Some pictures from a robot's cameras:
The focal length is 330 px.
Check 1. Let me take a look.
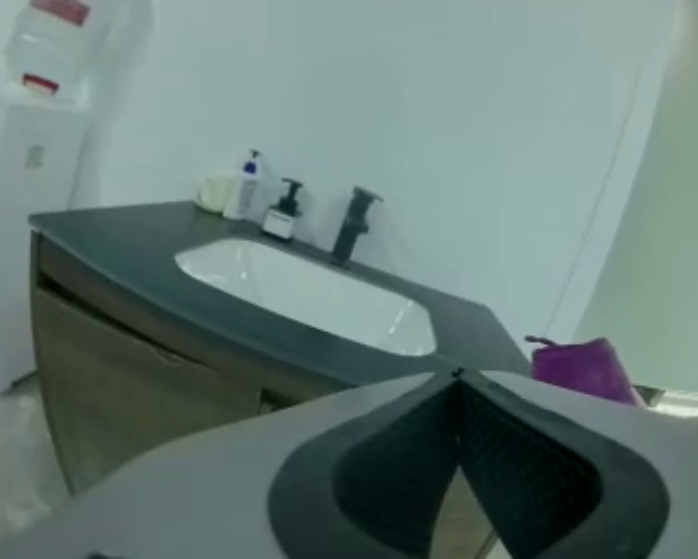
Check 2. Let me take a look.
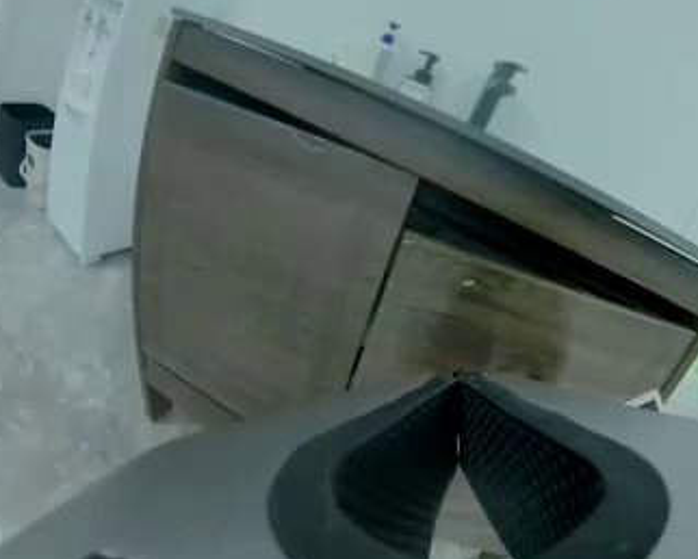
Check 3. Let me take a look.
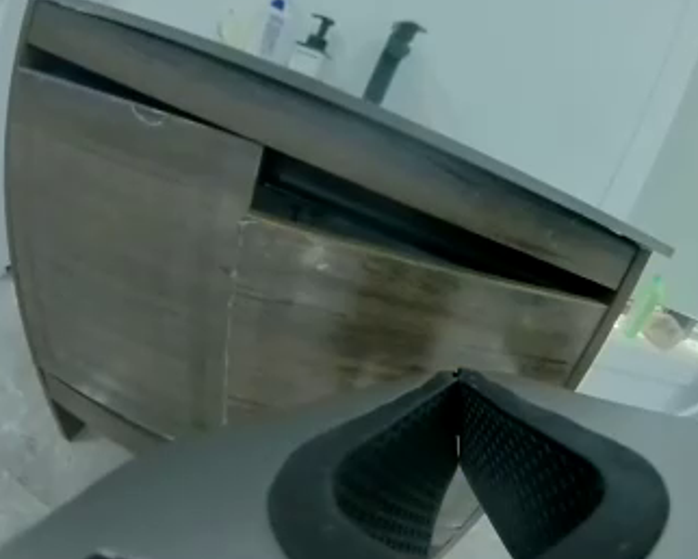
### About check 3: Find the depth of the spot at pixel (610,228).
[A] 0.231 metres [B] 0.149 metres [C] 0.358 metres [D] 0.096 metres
[A]

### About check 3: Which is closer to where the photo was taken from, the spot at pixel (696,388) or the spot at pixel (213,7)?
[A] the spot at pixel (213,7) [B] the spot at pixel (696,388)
[A]

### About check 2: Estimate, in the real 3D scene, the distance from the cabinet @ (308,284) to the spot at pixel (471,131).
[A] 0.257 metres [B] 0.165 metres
[A]

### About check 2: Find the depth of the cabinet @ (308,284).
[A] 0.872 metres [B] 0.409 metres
[B]

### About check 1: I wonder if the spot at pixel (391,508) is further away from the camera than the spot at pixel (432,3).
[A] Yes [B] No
[B]

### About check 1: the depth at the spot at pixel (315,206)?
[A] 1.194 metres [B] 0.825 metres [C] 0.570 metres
[B]

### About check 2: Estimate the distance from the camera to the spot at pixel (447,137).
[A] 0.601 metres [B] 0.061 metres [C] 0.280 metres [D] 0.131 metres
[C]

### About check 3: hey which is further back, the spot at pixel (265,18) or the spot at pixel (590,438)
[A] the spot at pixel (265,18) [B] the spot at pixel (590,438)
[A]

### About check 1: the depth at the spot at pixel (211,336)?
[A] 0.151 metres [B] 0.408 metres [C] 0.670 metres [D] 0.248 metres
[B]

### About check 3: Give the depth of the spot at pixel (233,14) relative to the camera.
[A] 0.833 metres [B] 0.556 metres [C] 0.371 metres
[B]

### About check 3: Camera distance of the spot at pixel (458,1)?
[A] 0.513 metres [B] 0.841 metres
[A]

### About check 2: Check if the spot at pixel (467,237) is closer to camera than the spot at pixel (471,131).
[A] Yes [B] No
[B]

